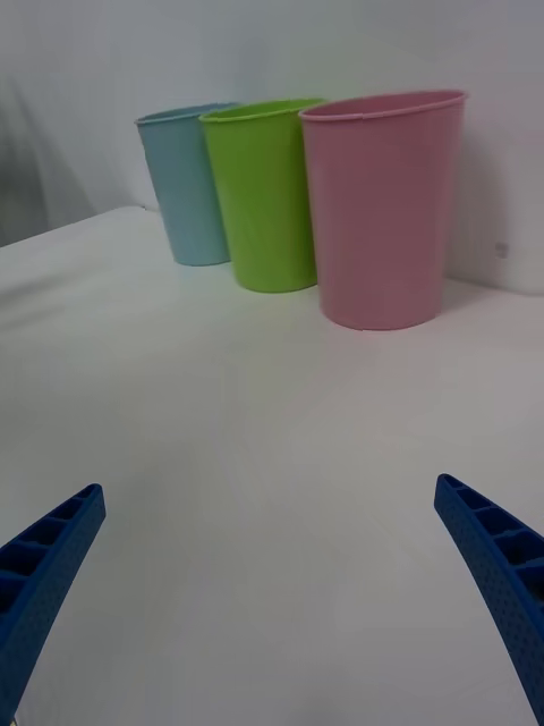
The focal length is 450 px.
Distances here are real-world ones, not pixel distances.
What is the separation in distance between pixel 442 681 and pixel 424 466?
5.75 inches

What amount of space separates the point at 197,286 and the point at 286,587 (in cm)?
48.8

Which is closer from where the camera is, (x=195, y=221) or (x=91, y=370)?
(x=91, y=370)

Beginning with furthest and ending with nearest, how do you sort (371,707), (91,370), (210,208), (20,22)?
(20,22) → (210,208) → (91,370) → (371,707)

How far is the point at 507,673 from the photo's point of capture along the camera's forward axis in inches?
8.82

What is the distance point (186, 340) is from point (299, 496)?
0.276m

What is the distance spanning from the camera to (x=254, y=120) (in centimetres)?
49.0

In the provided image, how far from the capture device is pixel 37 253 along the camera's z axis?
0.920m

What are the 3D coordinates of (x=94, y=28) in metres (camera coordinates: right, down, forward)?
(-0.356, -0.695, 0.906)

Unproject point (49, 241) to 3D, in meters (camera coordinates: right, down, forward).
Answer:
(-0.487, -0.280, 0.989)

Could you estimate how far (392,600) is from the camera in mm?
261

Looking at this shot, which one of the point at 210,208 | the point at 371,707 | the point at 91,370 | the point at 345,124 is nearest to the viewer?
the point at 371,707

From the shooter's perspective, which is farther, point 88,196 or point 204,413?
point 88,196

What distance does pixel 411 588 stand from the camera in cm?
26.6

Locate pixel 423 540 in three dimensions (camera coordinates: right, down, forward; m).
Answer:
(0.102, 0.114, 0.290)

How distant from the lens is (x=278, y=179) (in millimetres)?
528

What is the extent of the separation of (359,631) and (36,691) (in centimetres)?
18.3

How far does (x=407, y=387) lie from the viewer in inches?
16.52

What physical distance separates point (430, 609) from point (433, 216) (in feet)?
1.145

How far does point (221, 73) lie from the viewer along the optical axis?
710 millimetres

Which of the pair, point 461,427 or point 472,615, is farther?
point 461,427

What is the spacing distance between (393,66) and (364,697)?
601 mm

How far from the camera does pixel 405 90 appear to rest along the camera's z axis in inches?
20.31
